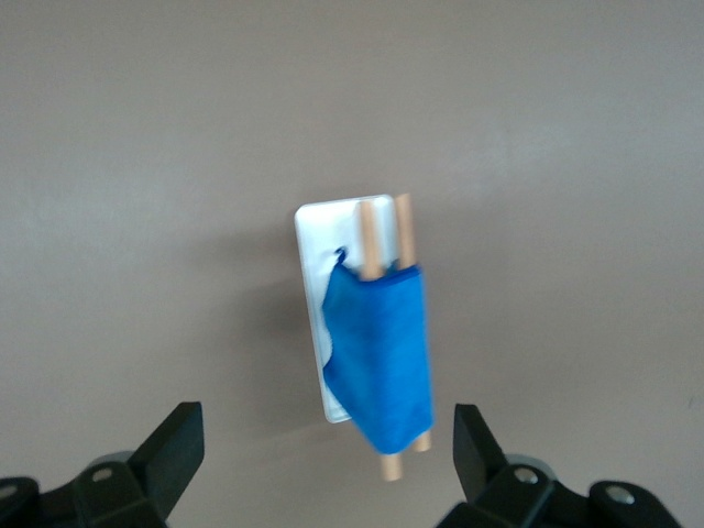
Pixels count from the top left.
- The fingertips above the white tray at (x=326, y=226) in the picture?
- no
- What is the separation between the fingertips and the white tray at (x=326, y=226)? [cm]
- 31.3 cm
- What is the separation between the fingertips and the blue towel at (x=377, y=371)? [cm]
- 19.6 cm
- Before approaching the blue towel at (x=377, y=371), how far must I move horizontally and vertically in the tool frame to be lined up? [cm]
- right 2.9 cm, then down 4.0 cm
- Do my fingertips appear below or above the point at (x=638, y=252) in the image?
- below
